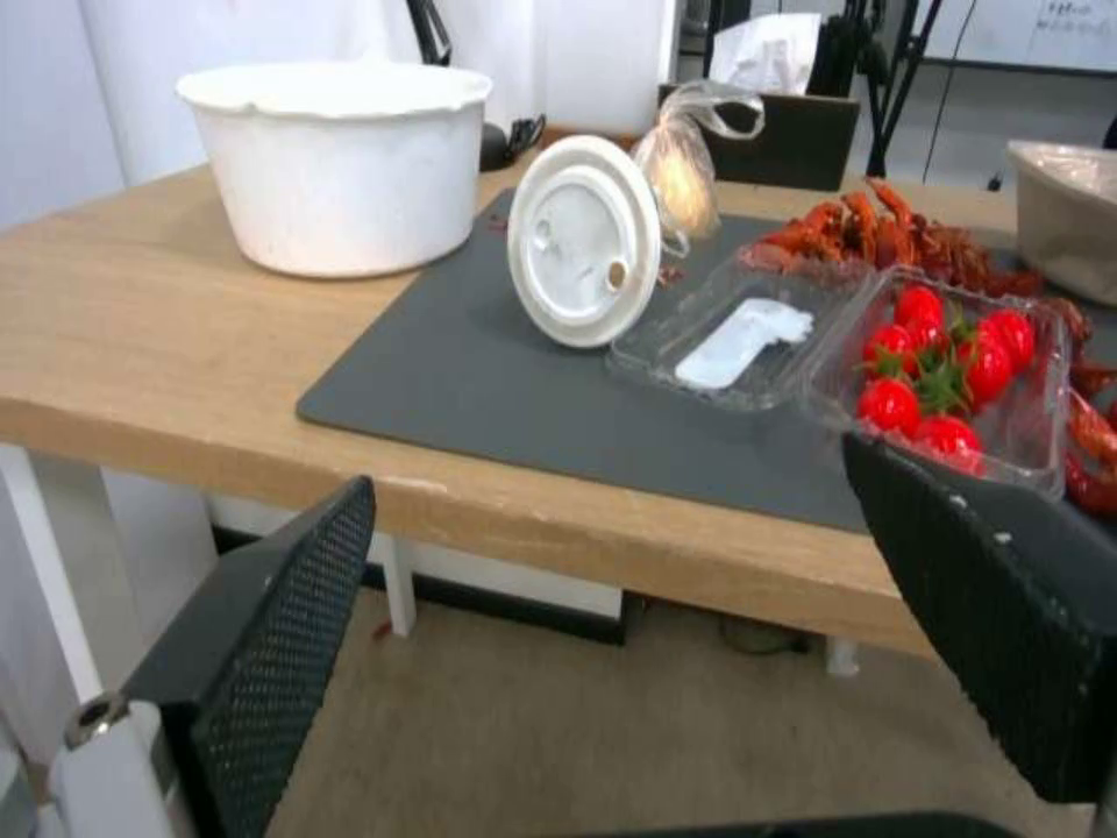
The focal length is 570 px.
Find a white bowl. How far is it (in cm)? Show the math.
Location: (343, 164)
Opposite edges: (214, 172), (479, 166)
Size in pixels = sqrt((479 - 214)^2 + (172 - 166)^2) = 265 px
True size: about 18.8 cm
Depth = focal length * true size / size in pixels = 570 * 18.8 / 265 = 40.4 cm
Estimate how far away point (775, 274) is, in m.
0.434
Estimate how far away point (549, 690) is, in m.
1.117
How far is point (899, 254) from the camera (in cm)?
41.9
